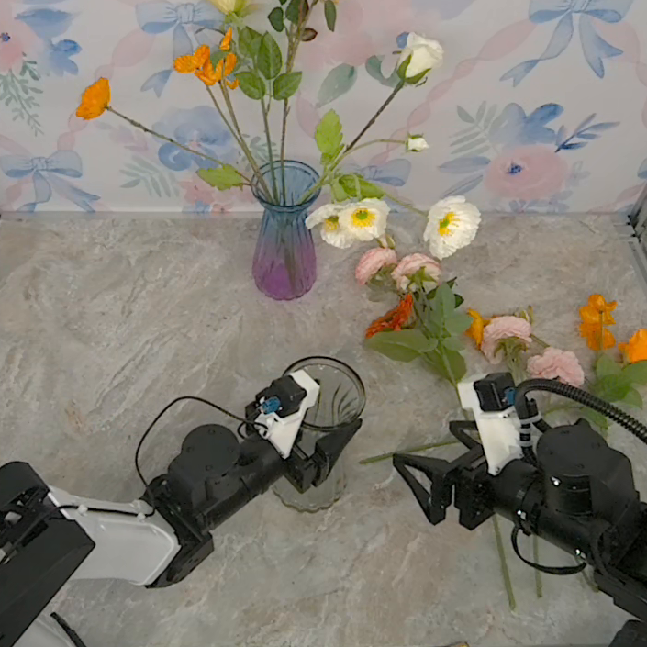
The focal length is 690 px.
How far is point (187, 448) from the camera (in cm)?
66.2
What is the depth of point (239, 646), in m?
0.80
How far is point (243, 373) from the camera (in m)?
1.03
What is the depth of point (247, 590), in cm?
83.8
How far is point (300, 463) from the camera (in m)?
0.73
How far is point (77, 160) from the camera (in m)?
1.18
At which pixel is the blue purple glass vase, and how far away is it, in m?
(285, 250), 1.051 m
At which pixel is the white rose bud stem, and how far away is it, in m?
(419, 55), 0.836 m
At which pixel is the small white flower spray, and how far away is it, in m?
(360, 208), 0.684 m
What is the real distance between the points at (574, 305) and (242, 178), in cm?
58.2
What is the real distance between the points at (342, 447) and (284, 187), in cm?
40.5
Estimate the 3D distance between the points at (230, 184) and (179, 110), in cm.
21.1
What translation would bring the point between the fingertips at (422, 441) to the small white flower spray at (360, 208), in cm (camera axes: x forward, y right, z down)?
-7.2, -7.8, -24.9
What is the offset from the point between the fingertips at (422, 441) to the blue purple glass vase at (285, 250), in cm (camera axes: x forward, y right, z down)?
29.5, -14.7, -22.8
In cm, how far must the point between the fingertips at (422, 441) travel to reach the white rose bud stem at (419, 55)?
46.0
